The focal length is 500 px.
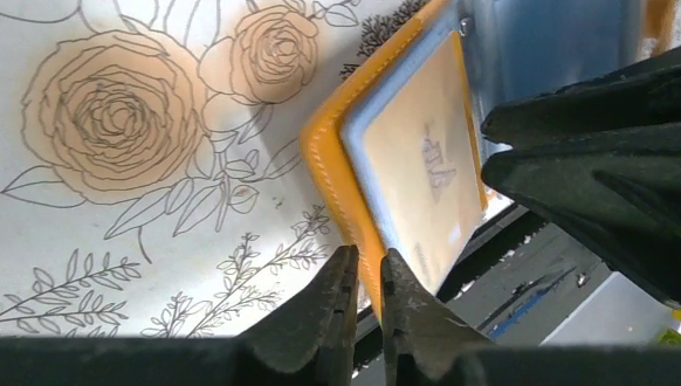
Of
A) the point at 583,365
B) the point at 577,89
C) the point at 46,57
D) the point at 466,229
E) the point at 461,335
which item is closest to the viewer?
the point at 583,365

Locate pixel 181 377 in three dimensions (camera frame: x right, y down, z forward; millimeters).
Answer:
(-10, 12, 33)

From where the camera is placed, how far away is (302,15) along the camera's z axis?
13.4cm

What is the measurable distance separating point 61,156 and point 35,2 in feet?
0.104

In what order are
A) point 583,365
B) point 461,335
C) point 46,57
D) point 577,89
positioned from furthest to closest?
point 577,89
point 46,57
point 461,335
point 583,365

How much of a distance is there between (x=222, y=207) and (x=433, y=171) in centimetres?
6.9

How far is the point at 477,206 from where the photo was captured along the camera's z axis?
20.3cm

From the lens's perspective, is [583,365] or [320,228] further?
[320,228]

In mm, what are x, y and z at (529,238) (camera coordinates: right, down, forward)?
(106, 25, 275)

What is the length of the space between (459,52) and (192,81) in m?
0.084

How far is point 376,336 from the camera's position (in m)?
0.228

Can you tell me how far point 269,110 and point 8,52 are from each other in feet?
0.196

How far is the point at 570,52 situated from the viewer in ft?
0.567

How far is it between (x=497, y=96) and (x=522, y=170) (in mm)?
33

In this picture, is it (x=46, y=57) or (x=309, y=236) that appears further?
(x=309, y=236)

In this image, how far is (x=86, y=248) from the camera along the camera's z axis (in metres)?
0.126

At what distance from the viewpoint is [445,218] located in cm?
18.3

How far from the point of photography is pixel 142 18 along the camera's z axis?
11.1 centimetres

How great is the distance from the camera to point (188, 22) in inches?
4.63

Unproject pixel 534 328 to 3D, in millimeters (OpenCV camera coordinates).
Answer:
(132, 92, 334)

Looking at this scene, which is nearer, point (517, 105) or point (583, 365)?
point (583, 365)

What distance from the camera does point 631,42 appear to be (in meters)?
0.180

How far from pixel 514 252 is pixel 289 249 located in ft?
0.501
